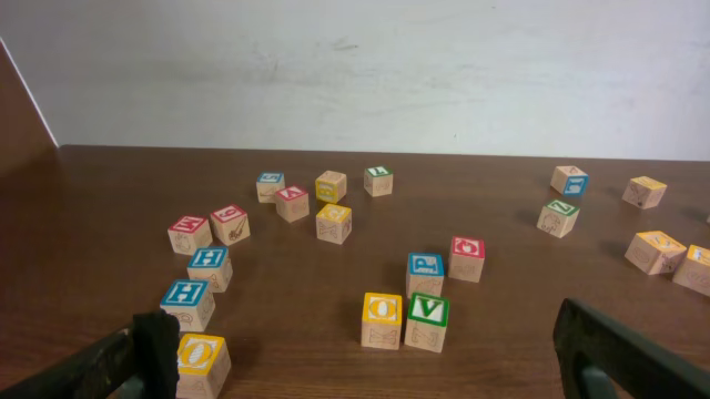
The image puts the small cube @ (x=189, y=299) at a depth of 28.5 centimetres.
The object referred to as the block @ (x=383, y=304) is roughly 4.2 centimetres long.
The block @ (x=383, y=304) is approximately 2.8 centimetres in width.
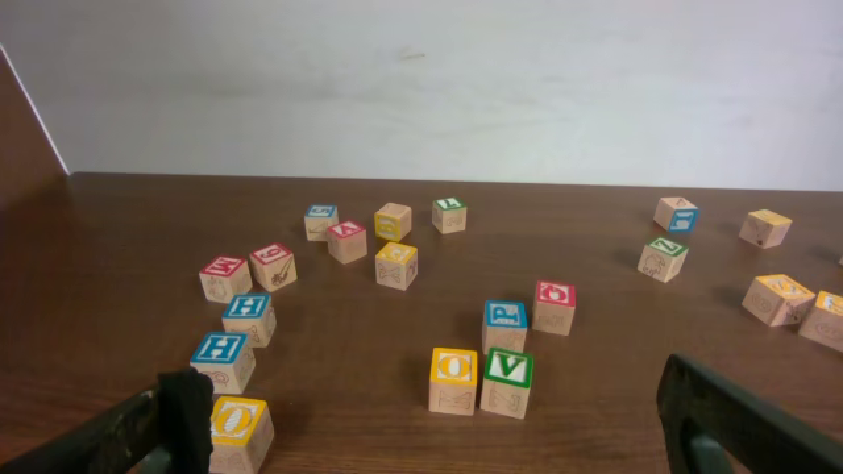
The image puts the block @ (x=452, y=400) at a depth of 27.7 centimetres.
